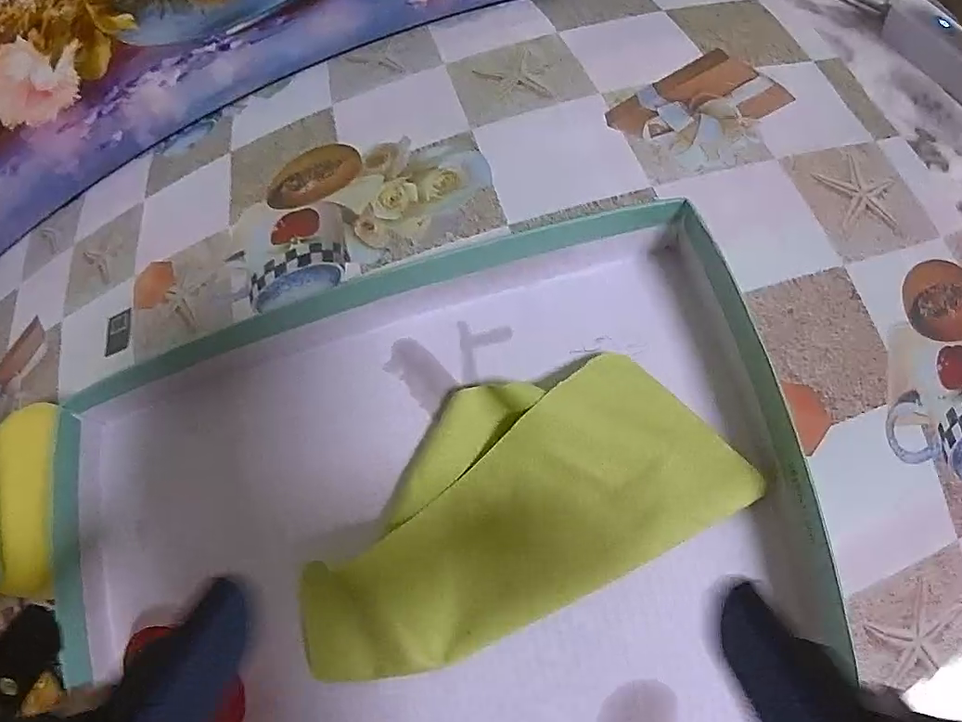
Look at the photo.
- Planning a pinch grasp on the green cloth near (532,496): how wide is it?
- ~8.2 centimetres
- Estimate how far from the lens the yellow sponge near (21,449) is.
- ~21.1 centimetres
- Determine the distance from the yellow sponge near (21,449) to the green cloth near (532,496).
- ~24.1 centimetres
